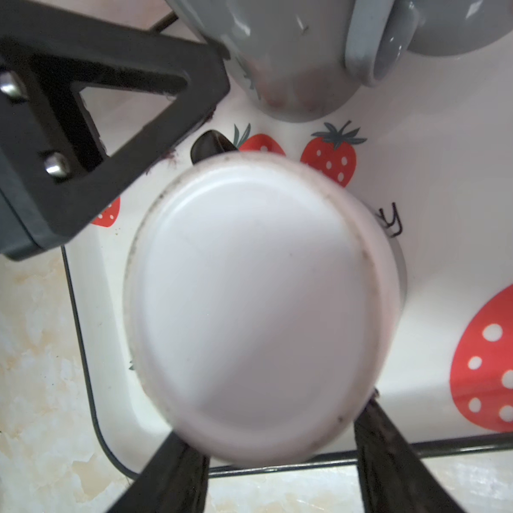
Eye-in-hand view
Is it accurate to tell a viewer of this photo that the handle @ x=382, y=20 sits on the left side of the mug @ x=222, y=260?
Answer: no
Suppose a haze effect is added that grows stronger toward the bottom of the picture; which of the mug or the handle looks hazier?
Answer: the mug
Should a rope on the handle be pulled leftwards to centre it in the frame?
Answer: yes
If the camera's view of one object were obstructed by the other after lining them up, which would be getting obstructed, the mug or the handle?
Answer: the handle
